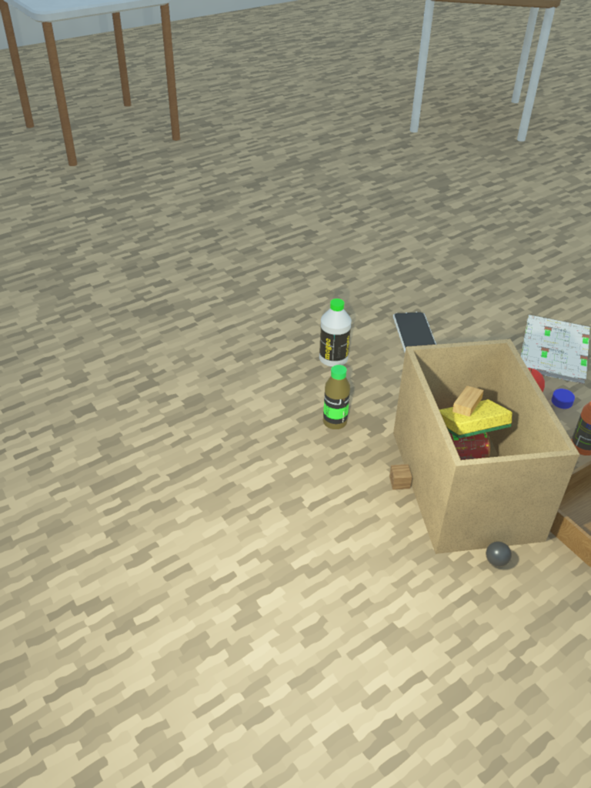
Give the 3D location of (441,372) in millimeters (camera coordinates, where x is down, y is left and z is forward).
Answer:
(-40, -274, 1399)

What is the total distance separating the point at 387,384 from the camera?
1618mm

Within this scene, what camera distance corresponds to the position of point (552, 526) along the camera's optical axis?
1311 millimetres

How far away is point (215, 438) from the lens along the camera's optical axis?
1483mm

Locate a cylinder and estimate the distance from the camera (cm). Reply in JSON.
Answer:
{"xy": [562, 399], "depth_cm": 156.1}

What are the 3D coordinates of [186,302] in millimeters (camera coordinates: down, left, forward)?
(-228, 270, 1840)

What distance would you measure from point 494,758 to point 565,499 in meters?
0.518

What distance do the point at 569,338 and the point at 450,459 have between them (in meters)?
0.740

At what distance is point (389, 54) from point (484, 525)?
273.8 cm

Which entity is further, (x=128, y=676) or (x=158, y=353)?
(x=158, y=353)

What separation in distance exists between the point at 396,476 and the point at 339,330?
378 mm

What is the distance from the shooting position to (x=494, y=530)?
1.260m

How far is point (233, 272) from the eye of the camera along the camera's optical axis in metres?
1.946

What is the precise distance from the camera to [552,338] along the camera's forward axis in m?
1.736

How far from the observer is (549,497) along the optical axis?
122.2cm

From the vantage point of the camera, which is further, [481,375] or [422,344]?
[422,344]

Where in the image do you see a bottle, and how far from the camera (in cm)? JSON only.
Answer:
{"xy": [335, 335], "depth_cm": 160.3}

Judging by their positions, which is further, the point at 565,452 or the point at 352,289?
the point at 352,289

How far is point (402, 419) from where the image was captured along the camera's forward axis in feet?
4.661
